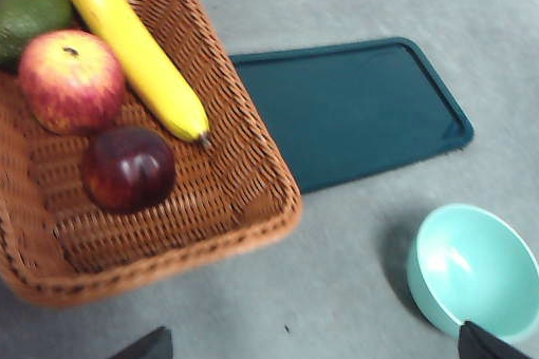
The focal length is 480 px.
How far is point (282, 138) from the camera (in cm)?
45.7
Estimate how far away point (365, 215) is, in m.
0.45
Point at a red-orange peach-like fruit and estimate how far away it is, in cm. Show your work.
Location: (72, 79)
Edge pixels: (27, 102), (118, 61)
Span in the image = sqrt((118 - 27)**2 + (102 - 61)**2) = 100 px
Real span ~ 6.8 cm
Distance = focal length * real span / span in the image = 480 * 6.8 / 100 = 32.6 cm
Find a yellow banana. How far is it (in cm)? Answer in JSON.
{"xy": [133, 49], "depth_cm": 38.3}
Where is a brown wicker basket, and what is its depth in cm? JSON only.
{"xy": [241, 194], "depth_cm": 39.0}
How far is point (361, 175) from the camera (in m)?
0.47
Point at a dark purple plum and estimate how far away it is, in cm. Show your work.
Location: (128, 168)
Edge pixels: (128, 127), (128, 213)
Span in the image = 213 - 127 = 86 px
Real span ~ 6.0 cm
Distance = focal length * real span / span in the image = 480 * 6.0 / 86 = 33.5 cm
